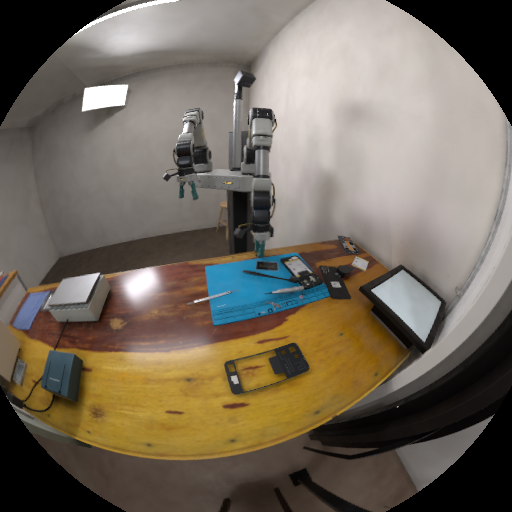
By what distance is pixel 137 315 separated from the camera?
0.379 meters

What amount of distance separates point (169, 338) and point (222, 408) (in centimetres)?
20.2

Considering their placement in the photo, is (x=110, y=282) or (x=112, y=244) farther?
(x=112, y=244)

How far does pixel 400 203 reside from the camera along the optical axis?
0.491 m

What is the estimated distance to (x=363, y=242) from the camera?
72.8 centimetres

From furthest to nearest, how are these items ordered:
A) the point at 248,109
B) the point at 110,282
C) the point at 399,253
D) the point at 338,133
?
the point at 248,109
the point at 338,133
the point at 399,253
the point at 110,282

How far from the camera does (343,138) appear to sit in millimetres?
671

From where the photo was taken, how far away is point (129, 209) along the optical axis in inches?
79.47

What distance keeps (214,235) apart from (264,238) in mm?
1962

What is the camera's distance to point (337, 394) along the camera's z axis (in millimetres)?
239

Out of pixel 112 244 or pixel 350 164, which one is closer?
pixel 350 164

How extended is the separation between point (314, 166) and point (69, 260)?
3716mm

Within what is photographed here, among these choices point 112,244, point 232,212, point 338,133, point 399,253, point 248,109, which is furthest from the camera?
point 112,244

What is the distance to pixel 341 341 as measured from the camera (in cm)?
34.6

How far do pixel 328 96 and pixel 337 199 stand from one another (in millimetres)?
647

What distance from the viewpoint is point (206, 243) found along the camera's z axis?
2.221 m

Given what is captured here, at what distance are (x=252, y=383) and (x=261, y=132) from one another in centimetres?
65.3

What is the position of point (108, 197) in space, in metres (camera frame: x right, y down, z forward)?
(-2.170, -0.861, 1.784)

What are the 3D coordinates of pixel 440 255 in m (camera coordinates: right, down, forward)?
(0.641, -0.002, 0.353)

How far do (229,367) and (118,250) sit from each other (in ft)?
8.729

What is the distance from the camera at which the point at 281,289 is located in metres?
0.477

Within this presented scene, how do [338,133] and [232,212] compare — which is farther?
[232,212]

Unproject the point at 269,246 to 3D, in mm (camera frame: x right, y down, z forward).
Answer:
(155, -109, 1977)
